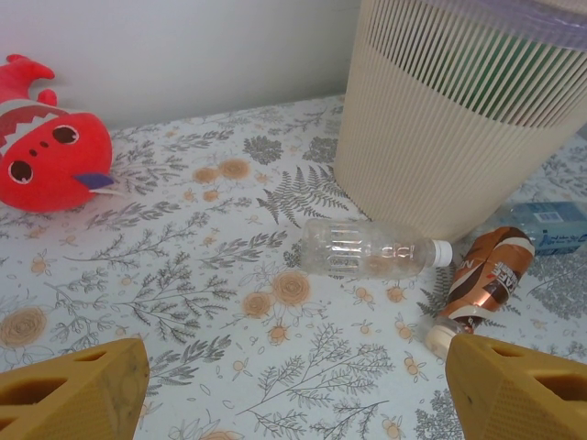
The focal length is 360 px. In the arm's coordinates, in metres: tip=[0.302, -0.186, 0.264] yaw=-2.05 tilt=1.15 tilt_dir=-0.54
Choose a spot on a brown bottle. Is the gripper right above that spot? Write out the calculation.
Brown bottle: pixel (484, 280)
Going straight down, the gripper lands: below the image
Offset right in the image ≈ 0.217 m
Offset up in the image ≈ 0.153 m
Image right, in the arm's axes = (cos(yaw), sin(yaw)) = (cos(-2.05), sin(-2.05)) = (-0.461, -0.887)
Image up, in the arm's axes = (-sin(yaw), cos(yaw)) = (0.887, -0.461)
Move = offset right × image right + offset up × image up = 0.217 × (-0.461, -0.887) + 0.153 × (0.887, -0.461) = (0.036, -0.263) m
New position = tip + move = (0.302, -0.186) + (0.036, -0.263) = (0.338, -0.449) m
Length of the move = √(0.036² + (-0.263)²) = 0.265 m
Lined up (within 0.02 m)? 0.265 ≥ 0.02, so no
